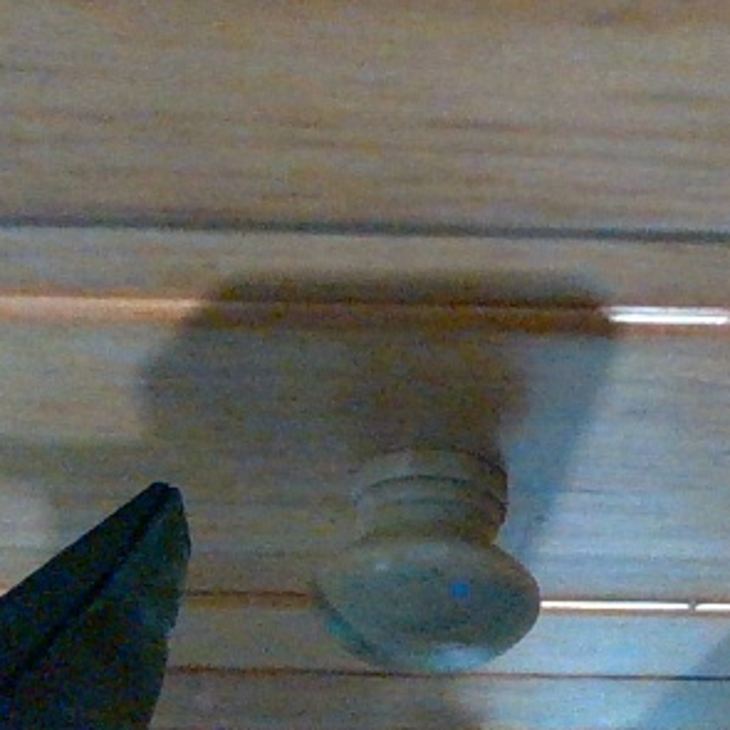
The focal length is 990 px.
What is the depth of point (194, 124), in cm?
6.9
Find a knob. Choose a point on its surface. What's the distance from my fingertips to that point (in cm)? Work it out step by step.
Where the fingertips would meet: pixel (575, 529), depth: about 10.2 cm
Knob: pixel (426, 597), depth: about 9.6 cm
Forward = object depth - fingertip depth = 9.6 - 10.2 = -0.6 cm
Right of the fingertips: about -1.5 cm
Down from the fingertips: about 0.5 cm
Distance = sqrt(forward^2 + right^2 + down^2) = sqrt((-0.6)^2 + (-1.5)^2 + 0.5^2) = 1.7 cm
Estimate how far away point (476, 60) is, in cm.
6.4
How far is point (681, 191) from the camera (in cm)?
7.4
